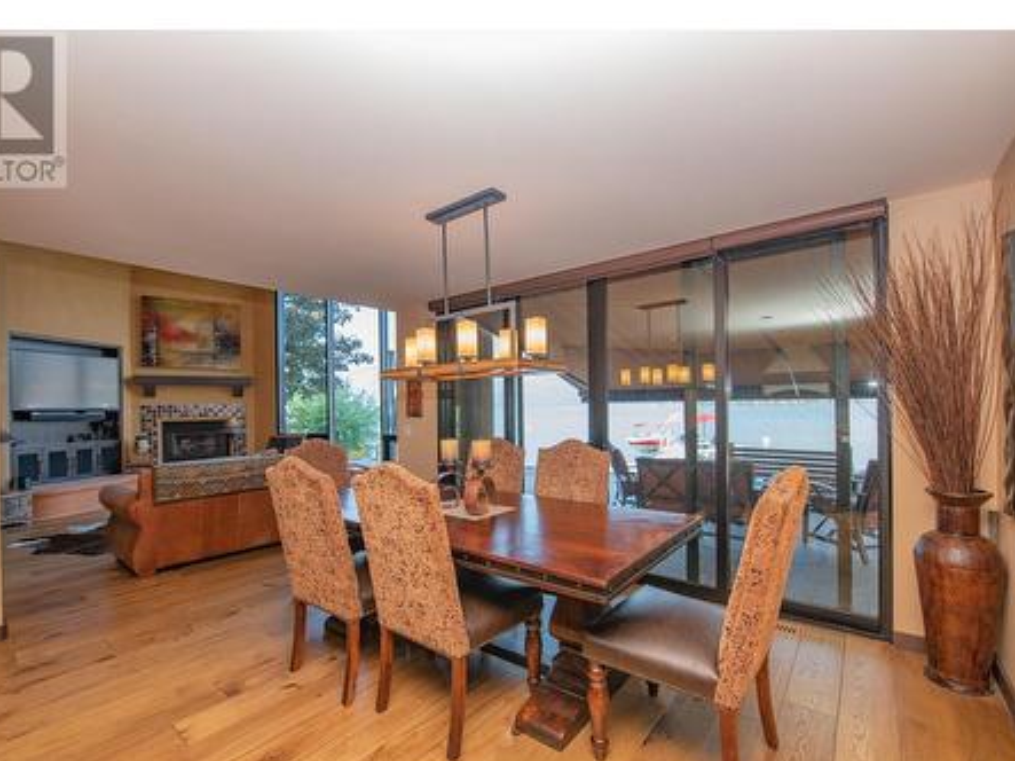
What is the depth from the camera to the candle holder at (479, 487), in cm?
248.2
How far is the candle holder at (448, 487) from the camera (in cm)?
303.8
